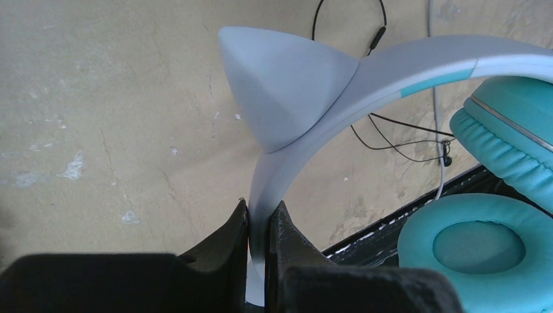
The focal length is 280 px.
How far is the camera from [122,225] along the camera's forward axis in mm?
286

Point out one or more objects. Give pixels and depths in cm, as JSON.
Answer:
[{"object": "teal ear cups", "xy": [479, 250], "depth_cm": 16.3}, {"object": "white headband", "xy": [293, 130], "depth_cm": 9.9}]

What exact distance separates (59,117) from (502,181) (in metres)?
0.59

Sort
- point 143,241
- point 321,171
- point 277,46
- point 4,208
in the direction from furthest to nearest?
point 321,171 > point 143,241 > point 4,208 > point 277,46

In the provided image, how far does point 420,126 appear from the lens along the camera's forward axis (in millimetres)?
375

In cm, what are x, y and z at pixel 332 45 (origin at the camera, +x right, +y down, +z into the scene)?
(5.4, -11.8, 29.1)

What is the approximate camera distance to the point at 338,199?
37.5 centimetres

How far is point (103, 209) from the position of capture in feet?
0.90

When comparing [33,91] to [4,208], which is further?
[4,208]

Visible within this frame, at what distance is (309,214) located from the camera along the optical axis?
1.203ft

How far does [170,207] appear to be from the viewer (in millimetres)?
297

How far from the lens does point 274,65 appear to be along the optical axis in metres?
0.09

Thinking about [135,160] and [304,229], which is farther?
[304,229]

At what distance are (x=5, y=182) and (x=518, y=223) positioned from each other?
15.09 inches

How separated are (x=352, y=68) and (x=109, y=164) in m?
0.25

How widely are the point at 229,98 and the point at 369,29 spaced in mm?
167

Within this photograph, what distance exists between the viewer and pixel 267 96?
96 mm

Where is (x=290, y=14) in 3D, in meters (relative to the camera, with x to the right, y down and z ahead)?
(0.009, -0.137, 0.265)
